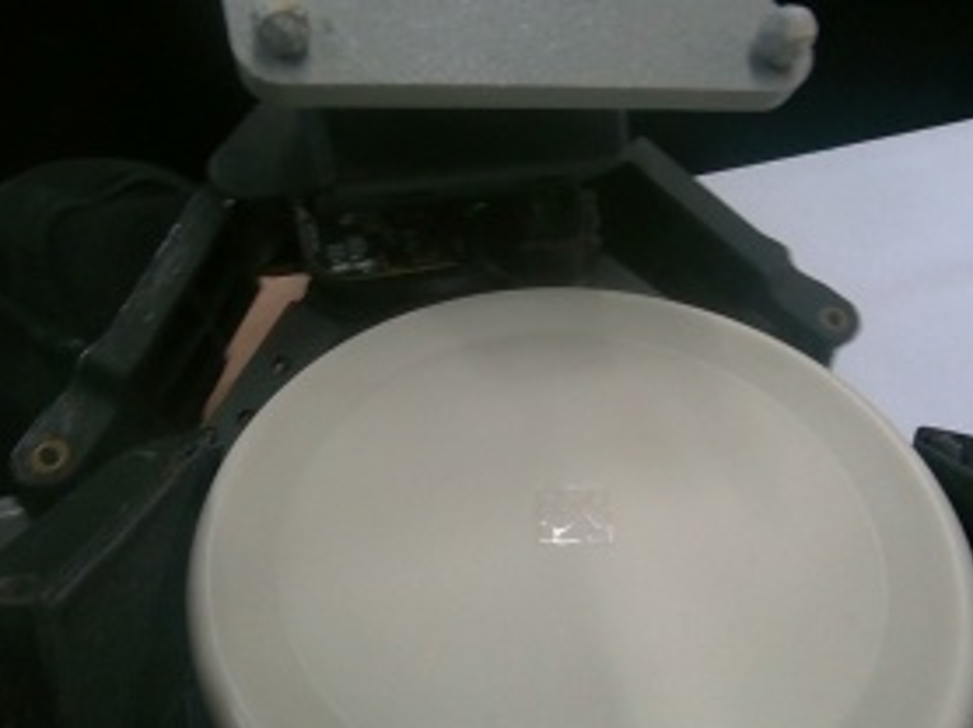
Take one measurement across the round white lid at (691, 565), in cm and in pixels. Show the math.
Real size ≈ 7.4 cm
Edges: (194, 565), (971, 565)
Size in the image = 971 − 194 = 777 px
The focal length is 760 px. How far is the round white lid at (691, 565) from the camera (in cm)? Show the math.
Distance = focal length × real size / size in the image = 760 × 7.4 / 777 = 7.2 cm
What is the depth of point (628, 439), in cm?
8.3
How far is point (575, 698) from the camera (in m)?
0.07
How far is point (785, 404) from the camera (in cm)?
8.6
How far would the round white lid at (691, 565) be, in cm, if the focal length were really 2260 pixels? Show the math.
Distance = focal length × real size / size in the image = 2260 × 7.4 / 777 = 21.5 cm
